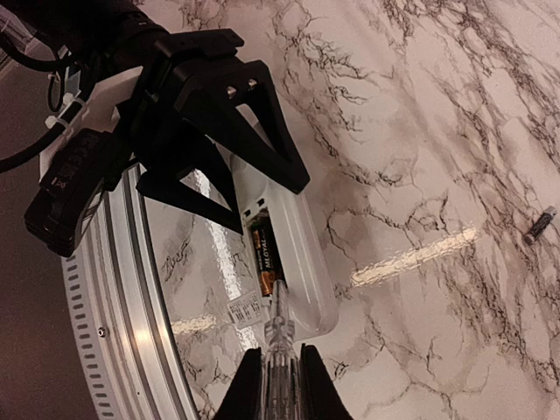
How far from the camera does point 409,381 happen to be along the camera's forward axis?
0.188 metres

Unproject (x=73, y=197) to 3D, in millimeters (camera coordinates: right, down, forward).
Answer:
(-74, -4, 95)

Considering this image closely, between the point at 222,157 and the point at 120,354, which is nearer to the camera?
the point at 222,157

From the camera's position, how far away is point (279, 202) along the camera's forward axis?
0.156 m

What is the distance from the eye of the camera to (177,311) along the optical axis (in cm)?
23.8

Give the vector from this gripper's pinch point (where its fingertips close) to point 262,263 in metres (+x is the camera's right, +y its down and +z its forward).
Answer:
(-0.008, -0.021, 0.067)

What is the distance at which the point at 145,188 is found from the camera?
176 mm

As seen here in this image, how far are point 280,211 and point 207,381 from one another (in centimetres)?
16.8

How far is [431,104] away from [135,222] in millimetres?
292

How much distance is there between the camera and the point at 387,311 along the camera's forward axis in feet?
0.671

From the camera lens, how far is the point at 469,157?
0.214 metres

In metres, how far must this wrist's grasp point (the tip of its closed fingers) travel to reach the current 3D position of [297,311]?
0.044

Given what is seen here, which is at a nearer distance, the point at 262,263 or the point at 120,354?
the point at 262,263

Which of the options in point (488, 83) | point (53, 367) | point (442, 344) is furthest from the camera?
point (53, 367)

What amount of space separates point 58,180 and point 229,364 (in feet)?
0.627

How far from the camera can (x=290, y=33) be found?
0.277m

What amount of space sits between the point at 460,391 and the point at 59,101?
557 millimetres

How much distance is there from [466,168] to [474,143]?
1.01 inches

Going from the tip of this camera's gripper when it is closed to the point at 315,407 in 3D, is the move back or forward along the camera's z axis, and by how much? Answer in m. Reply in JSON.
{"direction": "back", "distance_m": 0.034}

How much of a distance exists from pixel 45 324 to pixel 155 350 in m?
0.169

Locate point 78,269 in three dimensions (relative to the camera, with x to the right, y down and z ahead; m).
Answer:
(-0.207, 0.065, 0.270)

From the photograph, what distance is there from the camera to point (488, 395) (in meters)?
0.168

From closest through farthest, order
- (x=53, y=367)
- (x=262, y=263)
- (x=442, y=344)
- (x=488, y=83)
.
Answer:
(x=262, y=263) < (x=442, y=344) < (x=488, y=83) < (x=53, y=367)

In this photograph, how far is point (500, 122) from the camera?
21.2 cm

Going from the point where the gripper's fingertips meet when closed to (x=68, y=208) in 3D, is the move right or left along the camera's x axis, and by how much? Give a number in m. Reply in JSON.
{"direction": "left", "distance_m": 0.077}

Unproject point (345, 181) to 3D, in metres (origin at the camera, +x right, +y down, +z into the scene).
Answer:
(0.056, -0.021, 0.232)
